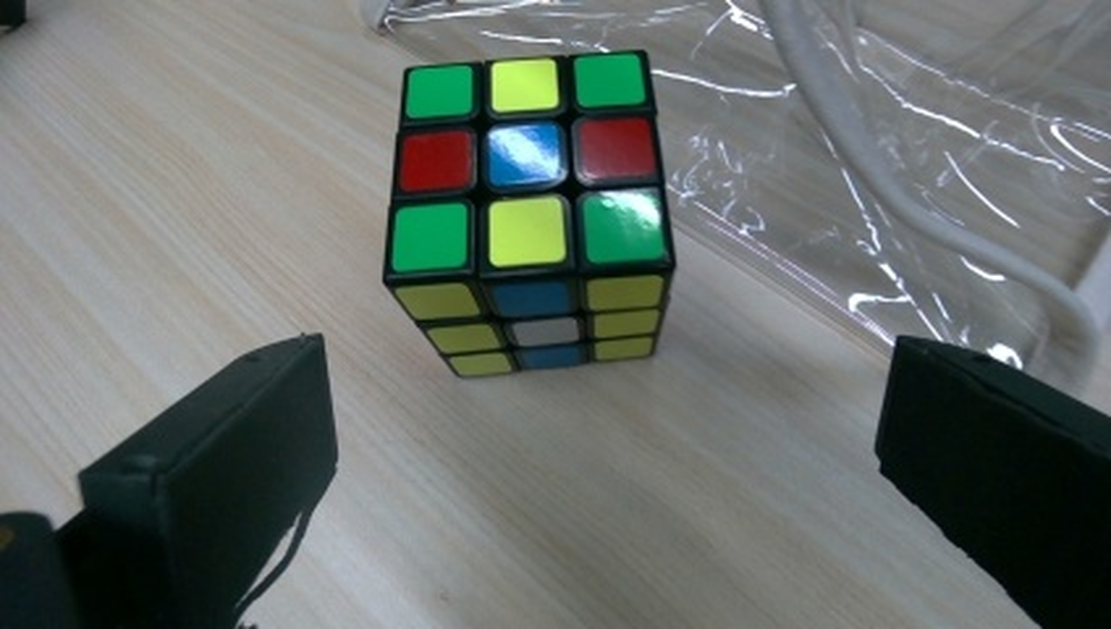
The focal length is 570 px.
Query: What depth does the camera see the scrambled puzzle cube at pixel (530, 266) at (meters)? Roughly is fine. Reply in plain English.
Result: The camera is 0.11 m from the scrambled puzzle cube at pixel (530, 266).
Query: Determine the physical width of the scrambled puzzle cube at pixel (530, 266). Answer in meters. Roughly is fine. Reply in plain English.
Result: About 0.05 m.
